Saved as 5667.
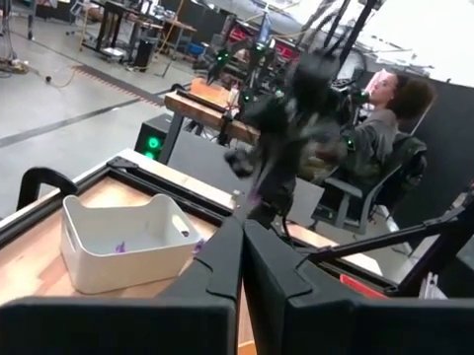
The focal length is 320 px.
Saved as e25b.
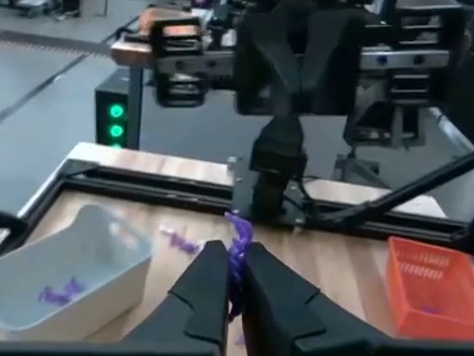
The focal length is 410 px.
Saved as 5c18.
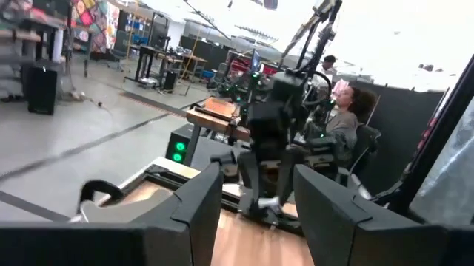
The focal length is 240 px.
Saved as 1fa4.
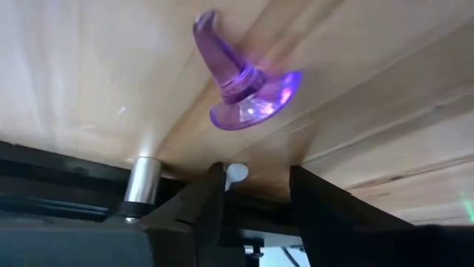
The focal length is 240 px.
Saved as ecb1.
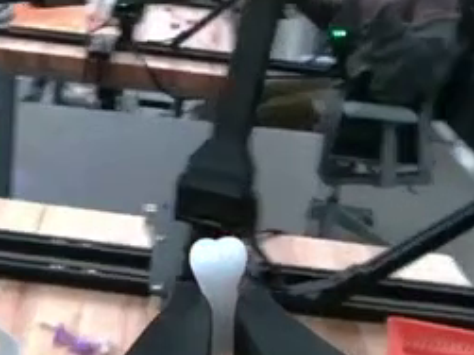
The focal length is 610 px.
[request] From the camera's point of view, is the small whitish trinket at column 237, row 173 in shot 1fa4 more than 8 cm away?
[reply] yes
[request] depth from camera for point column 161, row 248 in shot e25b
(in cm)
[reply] 61.4 cm
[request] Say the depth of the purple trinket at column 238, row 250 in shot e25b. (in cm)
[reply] 9.7 cm
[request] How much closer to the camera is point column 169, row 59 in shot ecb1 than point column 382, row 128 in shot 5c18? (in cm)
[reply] 196.1 cm
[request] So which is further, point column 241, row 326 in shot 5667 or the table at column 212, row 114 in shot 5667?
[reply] the table at column 212, row 114 in shot 5667
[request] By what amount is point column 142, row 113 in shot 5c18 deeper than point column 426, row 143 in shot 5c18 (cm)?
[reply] 352.7 cm
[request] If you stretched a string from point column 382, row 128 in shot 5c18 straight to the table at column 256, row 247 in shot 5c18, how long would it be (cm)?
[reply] 378.4 cm
